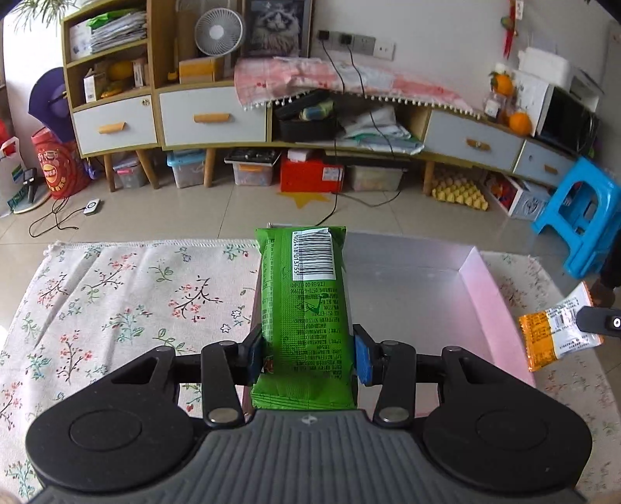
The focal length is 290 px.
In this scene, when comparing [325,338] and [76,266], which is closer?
[325,338]

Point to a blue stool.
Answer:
[582,216]

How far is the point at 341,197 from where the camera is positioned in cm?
102.4

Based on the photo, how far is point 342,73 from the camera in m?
0.768

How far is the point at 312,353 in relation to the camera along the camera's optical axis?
124 mm

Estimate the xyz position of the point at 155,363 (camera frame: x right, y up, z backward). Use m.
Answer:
(-0.050, -0.033, -0.082)

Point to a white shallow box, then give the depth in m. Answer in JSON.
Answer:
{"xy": [477, 279], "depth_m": 0.296}

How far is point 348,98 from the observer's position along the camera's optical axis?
890mm

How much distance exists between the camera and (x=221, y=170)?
1.034 metres

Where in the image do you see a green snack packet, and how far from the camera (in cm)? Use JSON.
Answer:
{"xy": [305, 310], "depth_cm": 13.3}

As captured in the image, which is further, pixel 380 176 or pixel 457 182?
pixel 457 182

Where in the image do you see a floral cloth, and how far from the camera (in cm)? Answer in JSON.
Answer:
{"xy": [116, 294], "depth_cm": 26.1}

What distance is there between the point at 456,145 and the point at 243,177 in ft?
2.630

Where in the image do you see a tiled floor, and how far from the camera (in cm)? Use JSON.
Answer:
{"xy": [232, 209], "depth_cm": 93.7}

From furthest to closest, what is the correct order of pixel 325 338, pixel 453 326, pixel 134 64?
pixel 134 64 → pixel 453 326 → pixel 325 338

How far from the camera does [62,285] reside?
0.255 m

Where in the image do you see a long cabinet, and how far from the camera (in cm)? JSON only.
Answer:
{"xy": [213, 116], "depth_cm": 79.9}

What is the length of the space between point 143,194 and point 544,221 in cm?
172.5

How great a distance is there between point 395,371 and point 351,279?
23.3 cm

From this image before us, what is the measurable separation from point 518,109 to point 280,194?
3.516 ft

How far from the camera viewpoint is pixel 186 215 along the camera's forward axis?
35.47 inches

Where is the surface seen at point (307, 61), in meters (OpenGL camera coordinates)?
(-0.001, 0.667, -0.786)

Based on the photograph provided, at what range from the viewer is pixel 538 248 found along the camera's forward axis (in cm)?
95.1
